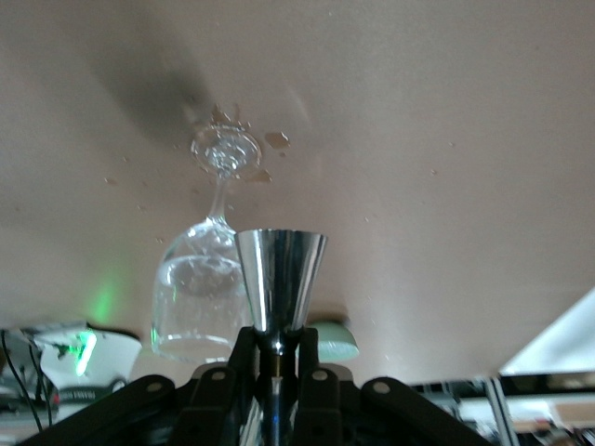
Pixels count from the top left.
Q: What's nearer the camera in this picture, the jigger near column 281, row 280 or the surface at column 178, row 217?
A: The jigger near column 281, row 280
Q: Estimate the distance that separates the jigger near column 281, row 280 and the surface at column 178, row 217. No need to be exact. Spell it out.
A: Thirteen inches
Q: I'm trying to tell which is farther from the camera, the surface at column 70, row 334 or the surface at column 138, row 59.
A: The surface at column 70, row 334
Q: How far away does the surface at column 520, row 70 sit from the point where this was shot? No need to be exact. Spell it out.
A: Eleven inches
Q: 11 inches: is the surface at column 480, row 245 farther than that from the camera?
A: Yes
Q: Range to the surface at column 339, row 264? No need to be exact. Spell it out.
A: Twenty-two inches
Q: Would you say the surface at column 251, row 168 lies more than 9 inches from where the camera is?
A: Yes
